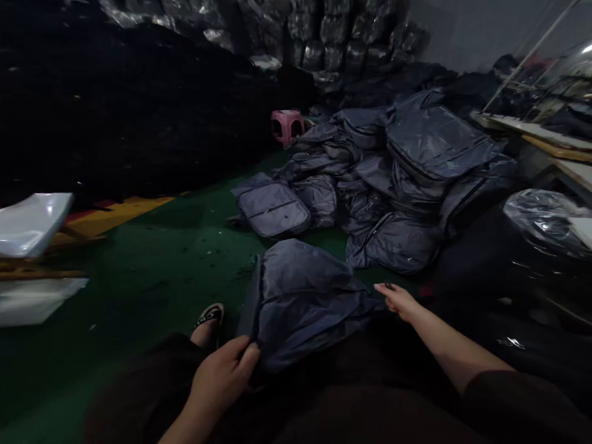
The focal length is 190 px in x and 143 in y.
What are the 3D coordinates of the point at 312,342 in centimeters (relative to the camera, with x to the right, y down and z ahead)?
(3.0, 28.6, 34.5)

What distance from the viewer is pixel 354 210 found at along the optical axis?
45.53 inches

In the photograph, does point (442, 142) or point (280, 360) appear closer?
point (280, 360)

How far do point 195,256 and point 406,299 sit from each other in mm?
1105

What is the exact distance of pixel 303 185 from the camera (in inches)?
56.52

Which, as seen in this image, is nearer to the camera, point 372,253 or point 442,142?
point 442,142

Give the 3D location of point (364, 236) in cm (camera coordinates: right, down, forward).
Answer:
(42.9, 12.2, 116.0)

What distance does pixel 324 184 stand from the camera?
121.8 cm

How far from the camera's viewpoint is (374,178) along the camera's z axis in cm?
101.4

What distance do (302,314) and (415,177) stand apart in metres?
0.899

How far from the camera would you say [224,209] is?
1.513 m

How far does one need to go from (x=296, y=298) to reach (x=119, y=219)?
5.111 feet

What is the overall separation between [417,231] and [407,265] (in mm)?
252

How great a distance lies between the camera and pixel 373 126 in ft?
3.403

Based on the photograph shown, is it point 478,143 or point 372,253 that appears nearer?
point 478,143

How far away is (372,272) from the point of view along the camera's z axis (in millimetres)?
951

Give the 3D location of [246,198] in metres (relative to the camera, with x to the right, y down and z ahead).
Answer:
(-0.297, -0.195, 1.303)

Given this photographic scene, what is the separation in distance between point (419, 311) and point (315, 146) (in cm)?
153.0

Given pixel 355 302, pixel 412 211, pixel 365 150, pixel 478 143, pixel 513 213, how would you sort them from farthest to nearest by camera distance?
pixel 365 150 → pixel 412 211 → pixel 478 143 → pixel 513 213 → pixel 355 302

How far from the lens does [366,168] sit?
1.059 metres

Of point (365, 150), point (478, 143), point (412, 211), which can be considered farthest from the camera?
point (365, 150)

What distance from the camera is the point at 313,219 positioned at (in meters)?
1.220

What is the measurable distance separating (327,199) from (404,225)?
50.4cm
